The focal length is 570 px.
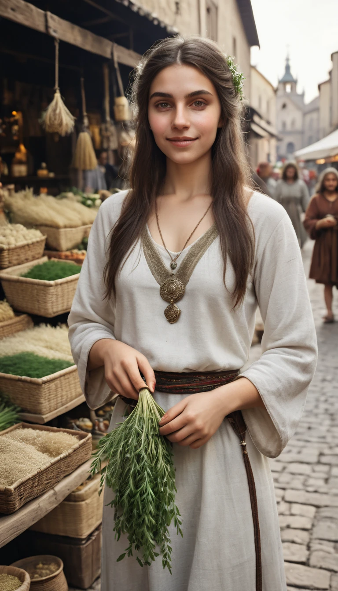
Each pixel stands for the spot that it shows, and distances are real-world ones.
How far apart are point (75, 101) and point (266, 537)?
7.62 m

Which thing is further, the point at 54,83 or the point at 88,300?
the point at 54,83

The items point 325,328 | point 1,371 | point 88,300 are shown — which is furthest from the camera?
point 325,328

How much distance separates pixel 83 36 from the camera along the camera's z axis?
5.77 metres

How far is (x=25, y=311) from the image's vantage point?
4.24 m

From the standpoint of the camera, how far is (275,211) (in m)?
1.62

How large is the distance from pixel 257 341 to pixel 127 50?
13.3ft

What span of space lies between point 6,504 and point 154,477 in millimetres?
1348

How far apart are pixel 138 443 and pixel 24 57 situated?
6.87m

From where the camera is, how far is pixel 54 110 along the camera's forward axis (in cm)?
550

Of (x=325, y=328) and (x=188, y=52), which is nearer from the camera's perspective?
(x=188, y=52)

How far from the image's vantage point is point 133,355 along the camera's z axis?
158 cm

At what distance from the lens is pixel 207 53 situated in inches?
63.9

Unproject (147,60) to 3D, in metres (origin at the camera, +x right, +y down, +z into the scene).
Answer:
(-0.06, -0.69, 1.69)

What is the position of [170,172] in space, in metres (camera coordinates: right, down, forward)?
(0.00, -0.39, 1.81)

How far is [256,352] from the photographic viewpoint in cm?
725

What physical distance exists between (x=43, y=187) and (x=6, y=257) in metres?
4.47

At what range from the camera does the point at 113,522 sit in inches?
68.1

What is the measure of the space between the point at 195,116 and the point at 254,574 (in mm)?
1320

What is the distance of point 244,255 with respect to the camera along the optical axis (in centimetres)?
158

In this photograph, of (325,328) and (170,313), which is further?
(325,328)

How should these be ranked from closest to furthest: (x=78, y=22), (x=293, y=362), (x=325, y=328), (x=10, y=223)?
(x=293, y=362)
(x=10, y=223)
(x=78, y=22)
(x=325, y=328)

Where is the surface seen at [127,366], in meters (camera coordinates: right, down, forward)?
(-0.11, 0.19, 1.56)
